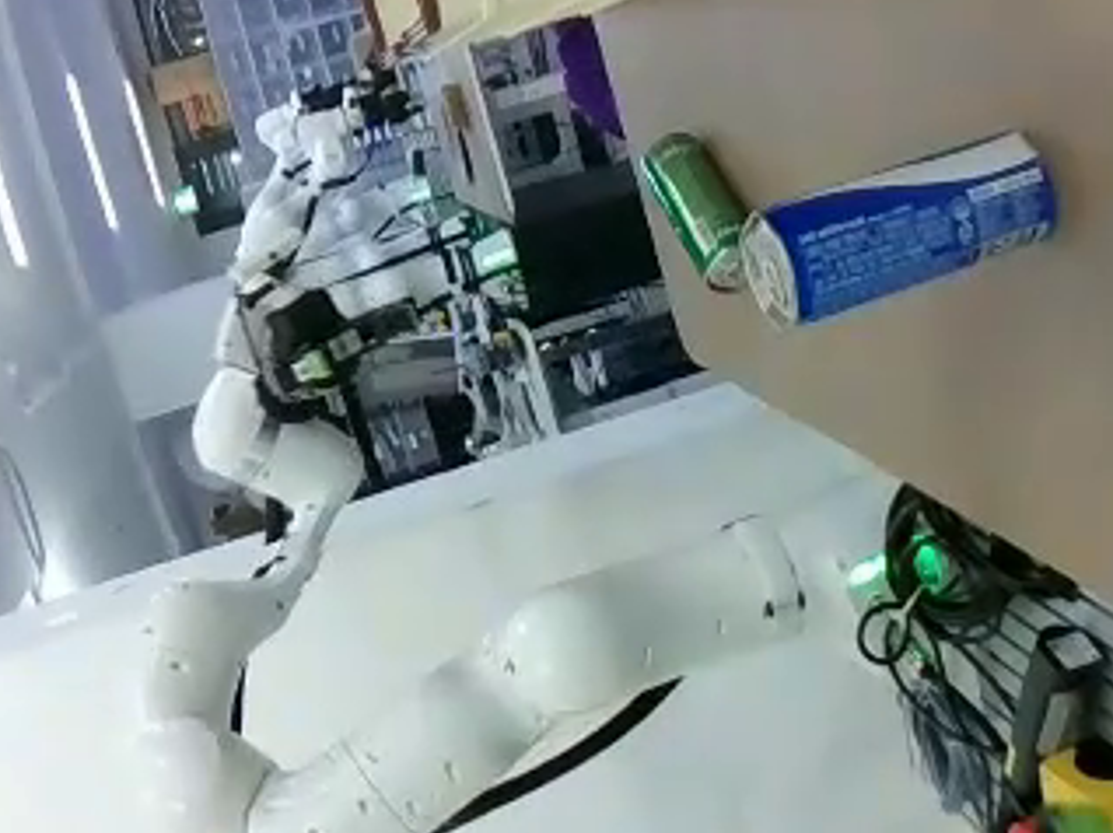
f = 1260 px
Were the blue can seen at column 911, row 232 exchanged with an item placed at the very middle of the picture, in which direction, left or right, would the item be carried?
Options: right | left
-> right
If you flipped this picture across its vertical axis, on which side of the green can seen at column 694, row 211 would the blue can seen at column 911, row 232 be: left or right?
Options: left | right
-> left
If a radar at the camera scanned the scene, which of the green can seen at column 694, row 211 or the blue can seen at column 911, row 232 would give the shorter echo delay?
Options: the blue can | the green can
-> the blue can
